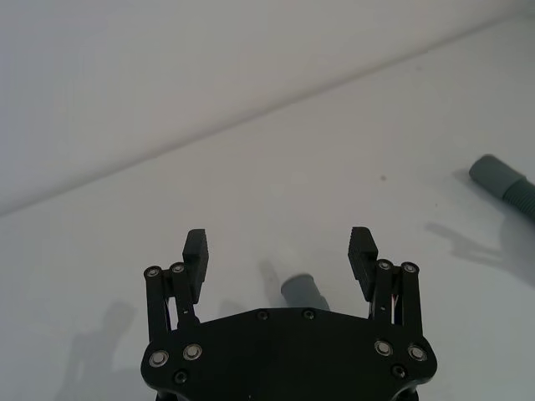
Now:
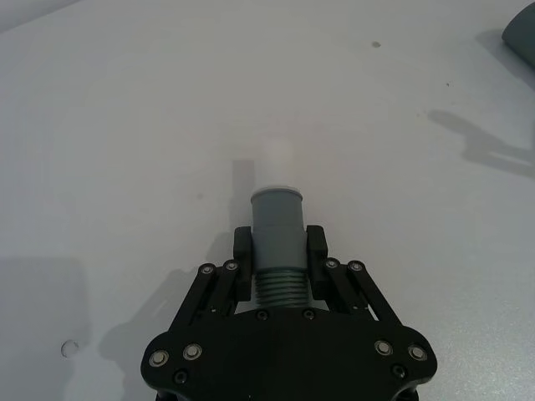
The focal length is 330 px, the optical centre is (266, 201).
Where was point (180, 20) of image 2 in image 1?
[245, 159]
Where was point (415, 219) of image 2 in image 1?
[421, 297]
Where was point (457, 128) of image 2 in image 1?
[445, 234]
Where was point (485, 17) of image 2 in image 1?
[456, 160]
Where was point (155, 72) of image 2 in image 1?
[230, 194]
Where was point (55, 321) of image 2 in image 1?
hidden
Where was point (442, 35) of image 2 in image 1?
[428, 171]
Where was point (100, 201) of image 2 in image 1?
hidden
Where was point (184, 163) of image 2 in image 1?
[254, 256]
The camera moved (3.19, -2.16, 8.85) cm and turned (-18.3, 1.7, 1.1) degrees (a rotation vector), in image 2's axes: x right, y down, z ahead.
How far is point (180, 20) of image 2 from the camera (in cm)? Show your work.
Match in image 1: (245, 159)
Lens distortion: small
With the camera's turn undone = (245, 159) rotated by (18.3, -1.7, -1.1) degrees = (231, 44)
Shift in x = 231 − 180 = 51 px
Pixels from centre = 231 − 266 = -35 px
Depth = (focal length × move right − pixels from centre × move ahead) / shift = (330 × 3.19 − (-35) × 8.85) / 51 = (1052.7 − (-309.75)) / 51 = 1362.45 / 51 = 26.7 cm
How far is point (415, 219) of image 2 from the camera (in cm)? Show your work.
Match in image 1: (421, 297)
Lens distortion: small
With the camera's turn undone = (421, 297) rotated by (18.3, -1.7, -1.1) degrees = (404, 186)
Shift in y = 186 − 219 = -33 px
Pixels from centre = 186 − 201 = -15 px
Depth = (focal length × move down − pixels from centre × move ahead) / shift = (330 × (-2.16) − (-15) × 8.85) / (-33) = (-712.8 − (-132.75)) / (-33) = -580.05 / (-33) = 17.6 cm
